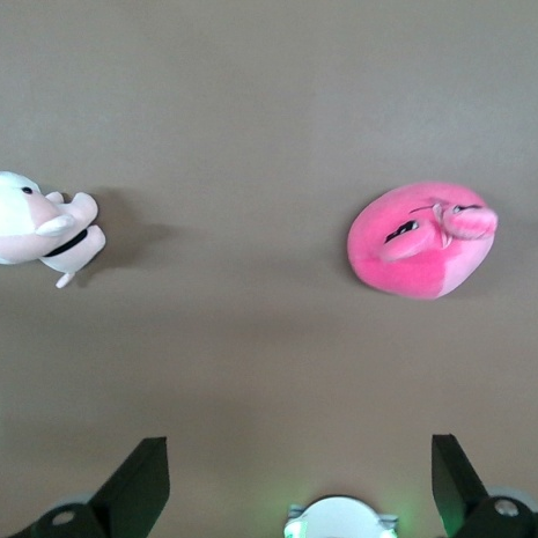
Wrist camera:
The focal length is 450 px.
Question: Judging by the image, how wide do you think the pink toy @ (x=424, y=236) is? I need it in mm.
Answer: around 177 millimeters

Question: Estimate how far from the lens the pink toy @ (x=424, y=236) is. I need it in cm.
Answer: around 48.9 centimeters

